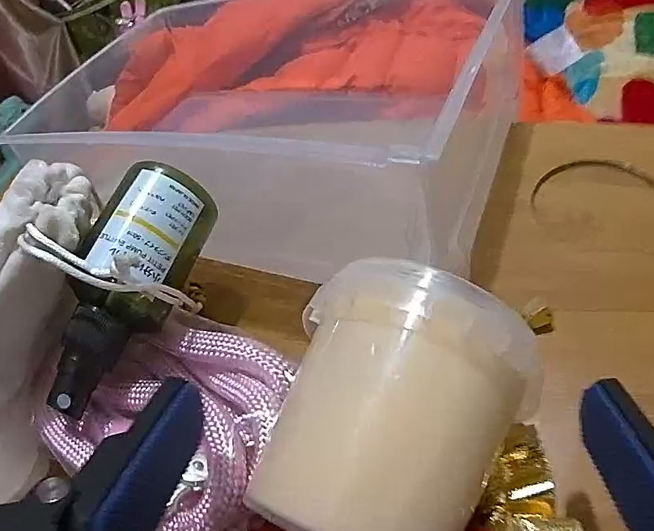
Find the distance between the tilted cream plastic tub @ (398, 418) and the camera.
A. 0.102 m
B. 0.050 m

A. 0.102 m

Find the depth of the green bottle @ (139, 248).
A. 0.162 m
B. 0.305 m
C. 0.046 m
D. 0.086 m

A. 0.162 m

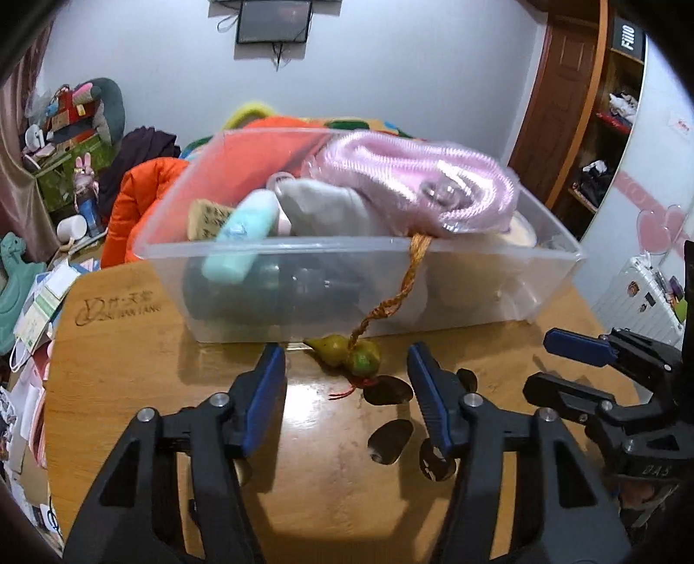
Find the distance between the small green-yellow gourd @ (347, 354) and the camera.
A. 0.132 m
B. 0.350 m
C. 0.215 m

A. 0.132 m

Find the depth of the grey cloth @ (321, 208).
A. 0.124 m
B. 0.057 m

A. 0.124 m

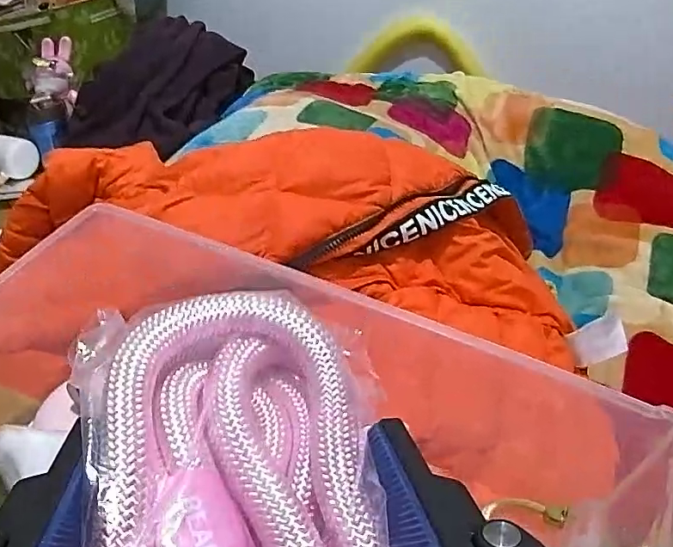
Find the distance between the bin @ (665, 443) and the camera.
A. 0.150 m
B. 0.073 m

A. 0.150 m

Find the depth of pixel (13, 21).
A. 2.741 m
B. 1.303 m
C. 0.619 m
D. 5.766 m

B. 1.303 m

